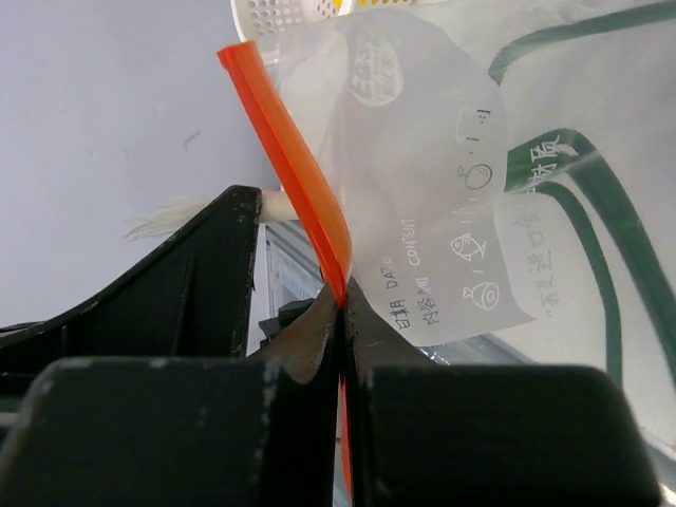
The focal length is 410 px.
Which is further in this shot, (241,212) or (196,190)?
(196,190)

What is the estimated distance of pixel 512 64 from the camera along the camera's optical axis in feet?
0.953

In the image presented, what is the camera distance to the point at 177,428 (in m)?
0.032

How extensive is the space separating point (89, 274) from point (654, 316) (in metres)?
0.680

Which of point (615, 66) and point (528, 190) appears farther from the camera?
point (528, 190)

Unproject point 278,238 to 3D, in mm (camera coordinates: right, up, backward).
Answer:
(-108, 30, -694)

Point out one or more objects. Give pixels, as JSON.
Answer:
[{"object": "bag", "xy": [444, 190]}]

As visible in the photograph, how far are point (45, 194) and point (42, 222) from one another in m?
0.039

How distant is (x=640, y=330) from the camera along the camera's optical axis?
26.0 cm

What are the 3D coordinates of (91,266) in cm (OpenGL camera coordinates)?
(-37.5, -1.6, -61.1)

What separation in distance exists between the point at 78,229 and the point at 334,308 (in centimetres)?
59.2

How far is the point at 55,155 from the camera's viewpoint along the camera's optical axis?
53.0 cm

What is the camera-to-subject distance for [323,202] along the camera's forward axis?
11.8cm

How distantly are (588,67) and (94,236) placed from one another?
625 mm

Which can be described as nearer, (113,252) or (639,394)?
(639,394)

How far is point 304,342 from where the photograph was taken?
0.317 feet

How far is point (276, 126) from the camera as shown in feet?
0.375

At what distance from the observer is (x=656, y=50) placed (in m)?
0.221
